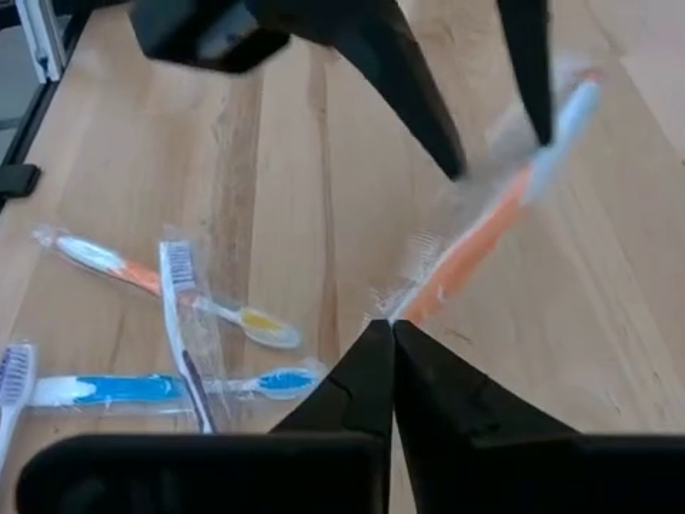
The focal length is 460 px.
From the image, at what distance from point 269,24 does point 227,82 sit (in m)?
0.227

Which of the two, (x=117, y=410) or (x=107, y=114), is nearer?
(x=117, y=410)

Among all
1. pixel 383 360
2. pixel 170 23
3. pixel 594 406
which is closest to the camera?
pixel 383 360

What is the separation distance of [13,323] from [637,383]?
1.040 feet

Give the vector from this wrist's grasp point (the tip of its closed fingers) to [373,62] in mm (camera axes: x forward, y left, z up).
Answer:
(26, 2, 76)

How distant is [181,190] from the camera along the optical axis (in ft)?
0.963

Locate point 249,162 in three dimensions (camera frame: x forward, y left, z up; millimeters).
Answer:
(296, 60, 61)

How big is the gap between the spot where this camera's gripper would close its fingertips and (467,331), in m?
0.113

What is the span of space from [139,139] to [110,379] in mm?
181

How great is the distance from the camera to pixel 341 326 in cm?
22.3

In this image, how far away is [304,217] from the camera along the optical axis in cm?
26.3

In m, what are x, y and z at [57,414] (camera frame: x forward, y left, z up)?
(0.224, 0.140, -0.077)

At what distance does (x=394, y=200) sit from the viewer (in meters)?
0.259

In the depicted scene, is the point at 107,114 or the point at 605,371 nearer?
the point at 605,371

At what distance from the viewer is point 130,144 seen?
328 mm

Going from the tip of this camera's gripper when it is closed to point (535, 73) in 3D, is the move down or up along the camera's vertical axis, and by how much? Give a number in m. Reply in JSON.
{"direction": "up", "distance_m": 0.067}

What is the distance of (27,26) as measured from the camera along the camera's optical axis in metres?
0.385

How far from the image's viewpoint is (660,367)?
0.617ft

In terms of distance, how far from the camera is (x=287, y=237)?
0.258 metres

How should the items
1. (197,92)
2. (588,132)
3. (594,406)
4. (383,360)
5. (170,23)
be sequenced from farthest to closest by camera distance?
1. (197,92)
2. (588,132)
3. (594,406)
4. (170,23)
5. (383,360)

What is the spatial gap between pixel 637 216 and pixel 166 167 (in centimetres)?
27.9

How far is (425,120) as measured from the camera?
0.135 meters

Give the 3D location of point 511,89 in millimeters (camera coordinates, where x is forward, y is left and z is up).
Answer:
(290, -107, 106)

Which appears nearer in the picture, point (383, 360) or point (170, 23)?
point (383, 360)

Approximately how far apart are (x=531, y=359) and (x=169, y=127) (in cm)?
28.0

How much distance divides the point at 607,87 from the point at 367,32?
0.212 m

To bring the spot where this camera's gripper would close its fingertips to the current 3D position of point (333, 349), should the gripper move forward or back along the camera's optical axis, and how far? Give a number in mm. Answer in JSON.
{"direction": "forward", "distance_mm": 109}
